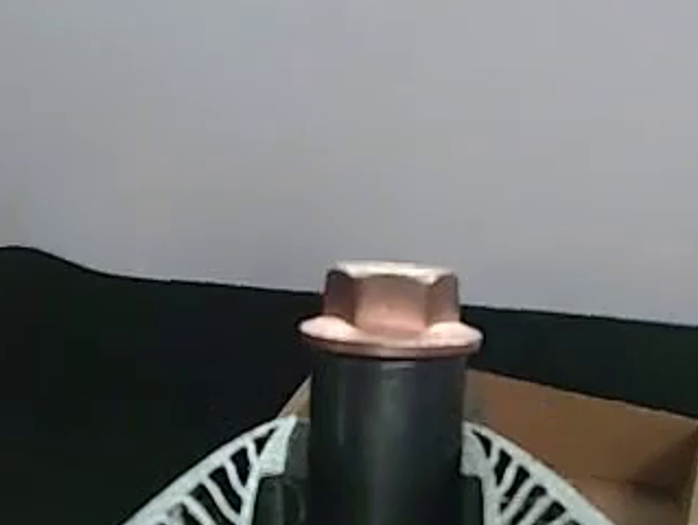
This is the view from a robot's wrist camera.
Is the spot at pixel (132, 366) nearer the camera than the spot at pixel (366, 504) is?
Nope.
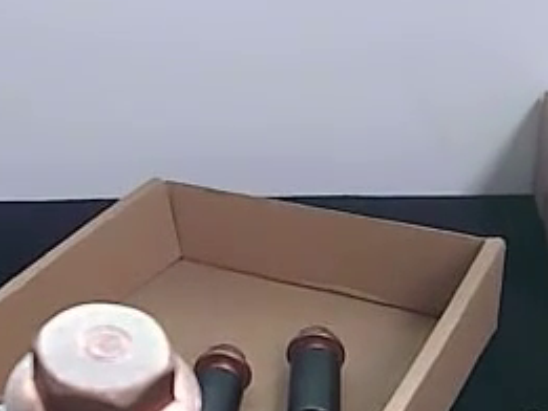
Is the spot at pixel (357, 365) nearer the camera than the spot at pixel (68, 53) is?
Yep.
